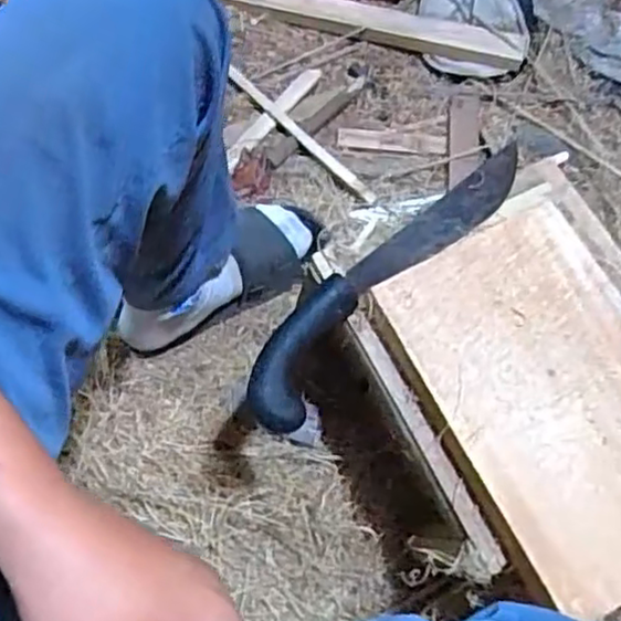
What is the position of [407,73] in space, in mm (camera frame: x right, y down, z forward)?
(141, -349, 1024)

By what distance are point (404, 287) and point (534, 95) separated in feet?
1.80

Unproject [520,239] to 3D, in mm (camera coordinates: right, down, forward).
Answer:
(183, -65, 641)

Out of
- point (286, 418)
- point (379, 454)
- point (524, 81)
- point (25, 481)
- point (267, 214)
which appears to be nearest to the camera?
point (25, 481)

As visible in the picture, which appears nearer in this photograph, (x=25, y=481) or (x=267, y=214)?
(x=25, y=481)

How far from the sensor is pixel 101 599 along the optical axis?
290 mm

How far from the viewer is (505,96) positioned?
1.01 meters

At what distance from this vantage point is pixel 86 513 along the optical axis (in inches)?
12.12

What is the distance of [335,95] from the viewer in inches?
40.01

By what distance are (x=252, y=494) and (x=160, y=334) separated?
0.660 ft

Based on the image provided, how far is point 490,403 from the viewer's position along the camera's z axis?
0.60 m

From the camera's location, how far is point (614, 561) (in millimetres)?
573

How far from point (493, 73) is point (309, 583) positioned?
28.11 inches

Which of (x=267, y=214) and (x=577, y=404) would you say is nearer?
(x=577, y=404)

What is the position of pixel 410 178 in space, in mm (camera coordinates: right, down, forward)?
(135, -183, 971)

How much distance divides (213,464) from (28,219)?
0.46m

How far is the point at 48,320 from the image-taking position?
0.42 m

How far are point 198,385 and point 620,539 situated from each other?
0.45 metres

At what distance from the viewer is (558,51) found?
1036 millimetres

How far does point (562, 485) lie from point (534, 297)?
0.15 meters

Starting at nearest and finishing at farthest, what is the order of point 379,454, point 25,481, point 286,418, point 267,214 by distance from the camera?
point 25,481, point 286,418, point 379,454, point 267,214

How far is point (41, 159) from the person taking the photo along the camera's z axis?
375 mm

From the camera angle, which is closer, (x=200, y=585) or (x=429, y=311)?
(x=200, y=585)
